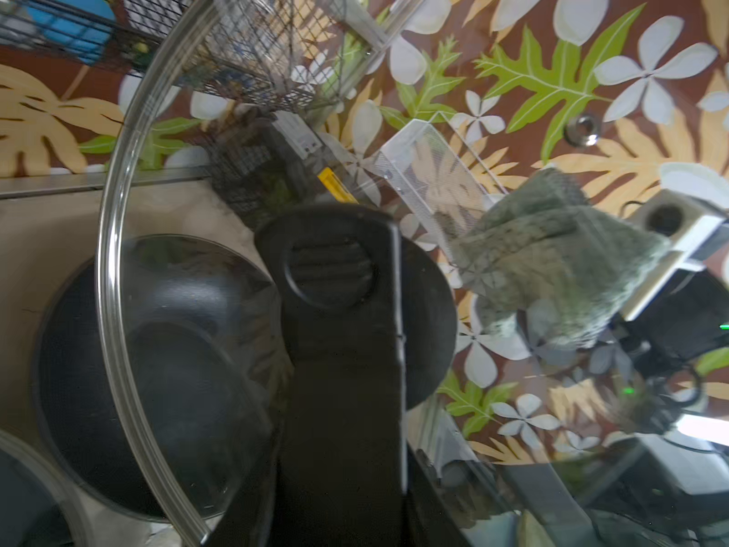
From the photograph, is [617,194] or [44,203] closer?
[44,203]

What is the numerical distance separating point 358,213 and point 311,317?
3.0cm

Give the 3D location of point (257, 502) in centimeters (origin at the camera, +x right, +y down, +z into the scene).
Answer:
(-2.3, 4.5, 6.4)

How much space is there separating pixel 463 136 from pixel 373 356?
0.693 metres

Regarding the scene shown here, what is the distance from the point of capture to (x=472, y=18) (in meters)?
0.611

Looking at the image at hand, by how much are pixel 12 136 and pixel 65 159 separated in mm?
73

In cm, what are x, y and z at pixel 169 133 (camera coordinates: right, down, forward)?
(-33.5, -22.4, 49.4)

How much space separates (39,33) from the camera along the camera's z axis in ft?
0.519

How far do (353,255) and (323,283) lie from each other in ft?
0.035

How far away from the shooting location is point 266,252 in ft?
0.249

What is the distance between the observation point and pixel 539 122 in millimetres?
619

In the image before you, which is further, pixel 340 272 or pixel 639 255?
pixel 639 255

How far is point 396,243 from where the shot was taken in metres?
0.074

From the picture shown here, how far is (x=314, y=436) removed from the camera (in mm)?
74

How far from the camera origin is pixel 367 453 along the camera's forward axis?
71 mm

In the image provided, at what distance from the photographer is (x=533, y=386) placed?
2.592 ft

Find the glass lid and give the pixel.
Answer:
(497, 379)

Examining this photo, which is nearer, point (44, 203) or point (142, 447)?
point (142, 447)
